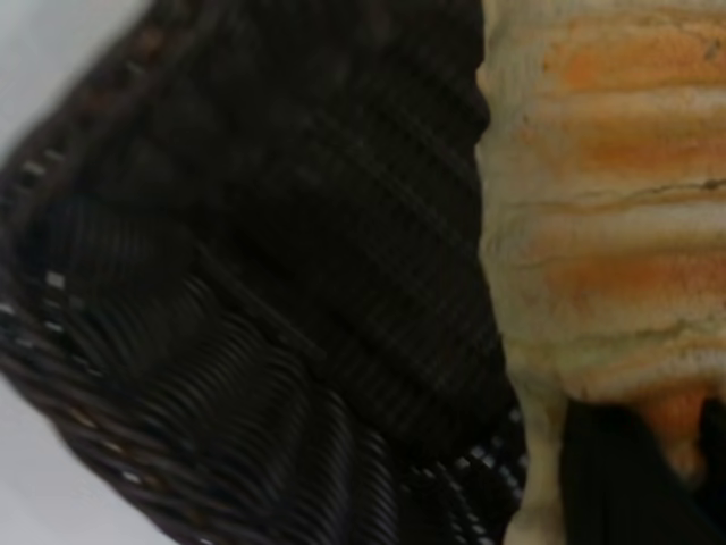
distance from camera to the surface at [405, 65]:
262 millimetres.
the surface at [185, 518] camera depth:
165 millimetres.
point-to-point distance the surface at [330, 343]–the surface at [35, 39]:
157 millimetres.
the surface at [330, 343] depth (from camera):
268 millimetres.
